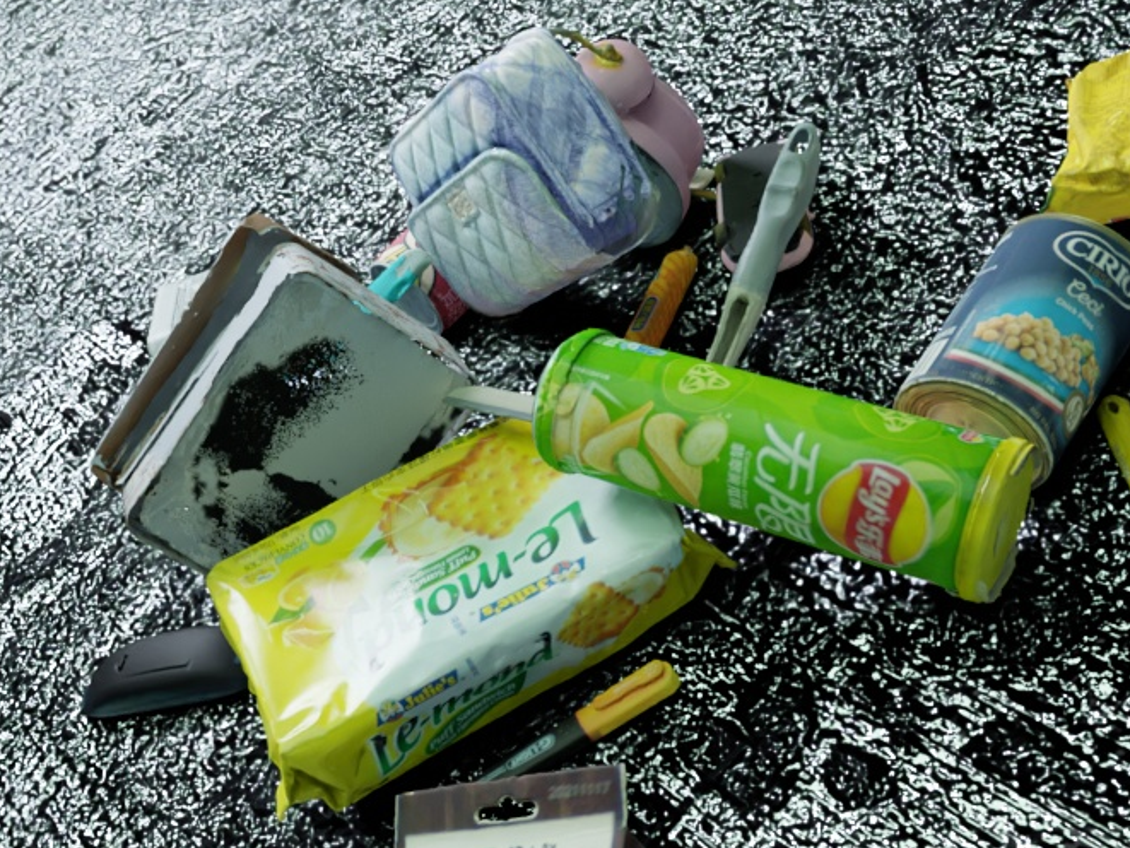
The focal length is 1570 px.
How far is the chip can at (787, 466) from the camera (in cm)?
70.5
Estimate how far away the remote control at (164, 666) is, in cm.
91.3
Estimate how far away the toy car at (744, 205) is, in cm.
92.9
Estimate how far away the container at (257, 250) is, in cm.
108.5
